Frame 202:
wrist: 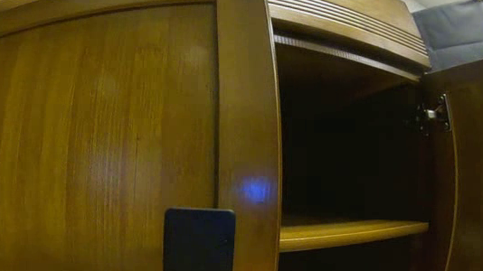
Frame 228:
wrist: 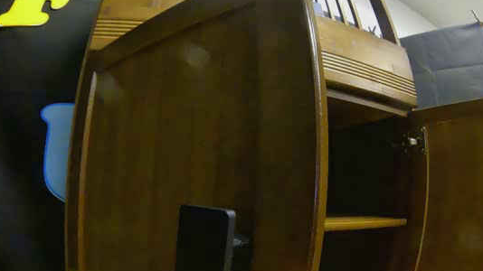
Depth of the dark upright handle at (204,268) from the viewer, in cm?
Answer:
10.5 cm
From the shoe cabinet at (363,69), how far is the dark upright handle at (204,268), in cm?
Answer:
46.1 cm
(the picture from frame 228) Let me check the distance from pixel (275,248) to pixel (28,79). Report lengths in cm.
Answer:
82.3 cm
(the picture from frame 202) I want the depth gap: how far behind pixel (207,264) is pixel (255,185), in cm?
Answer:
4.4 cm
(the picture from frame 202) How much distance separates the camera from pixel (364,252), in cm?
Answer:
42.8 cm
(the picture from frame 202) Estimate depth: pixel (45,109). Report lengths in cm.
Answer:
16.7 cm
